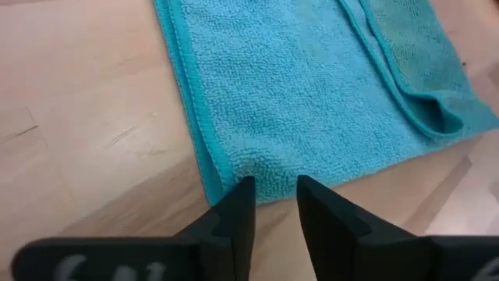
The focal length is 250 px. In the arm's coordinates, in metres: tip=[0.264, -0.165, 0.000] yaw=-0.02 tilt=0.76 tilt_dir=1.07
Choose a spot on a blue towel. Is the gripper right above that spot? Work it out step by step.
Blue towel: at (313, 86)
Spot straight below the gripper: (267, 189)
Offset right in the image ≈ 0.032 m
Offset up in the image ≈ 0.062 m
Image right, in the arm's axes = (cos(yaw), sin(yaw)) = (cos(-0.02), sin(-0.02)) = (1.000, -0.020)
Image up, in the arm's axes = (-sin(yaw), cos(yaw)) = (0.020, 1.000)
Move = offset right · image right + offset up · image up = 0.032 · (1.000, -0.020) + 0.062 · (0.020, 1.000) = (0.033, 0.061) m
New position = tip + move = (0.264, -0.165) + (0.033, 0.061) = (0.297, -0.104) m
Length of the move = √(0.033² + 0.061²) = 0.069 m
Lined up (within 0.02 m)? 0.069 ≥ 0.02, so no
